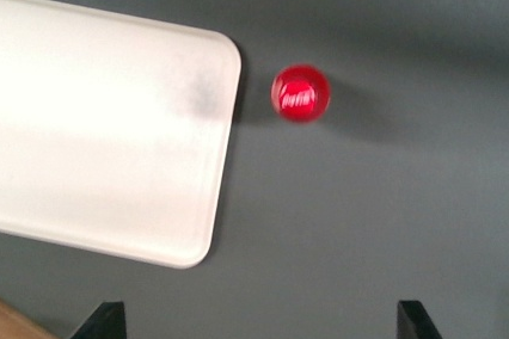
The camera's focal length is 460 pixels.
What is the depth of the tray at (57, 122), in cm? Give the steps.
Physical size ≈ 27.1 cm
Edges: (31, 237), (76, 6)
Size in pixels = √((76 − 31)² + (237 − 6)²) = 235 px
Distance = focal length × physical size / size in pixels = 460 × 27.1 / 235 = 53.0 cm
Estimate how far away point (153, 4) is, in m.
0.493
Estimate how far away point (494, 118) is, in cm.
50.2
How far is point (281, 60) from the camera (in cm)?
49.9
